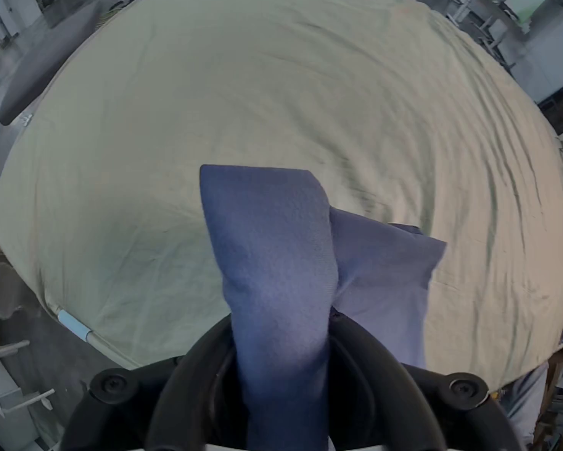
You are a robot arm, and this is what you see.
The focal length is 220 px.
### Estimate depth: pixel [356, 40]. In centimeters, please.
Close to 26.7 centimeters.

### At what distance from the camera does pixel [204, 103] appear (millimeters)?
207 millimeters.

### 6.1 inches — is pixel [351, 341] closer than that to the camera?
Yes.

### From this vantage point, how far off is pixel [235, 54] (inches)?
It's 9.1 inches away.

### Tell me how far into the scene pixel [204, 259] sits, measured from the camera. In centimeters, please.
17.4 centimeters, roughly.

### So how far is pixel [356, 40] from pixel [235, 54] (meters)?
0.216 meters or so.

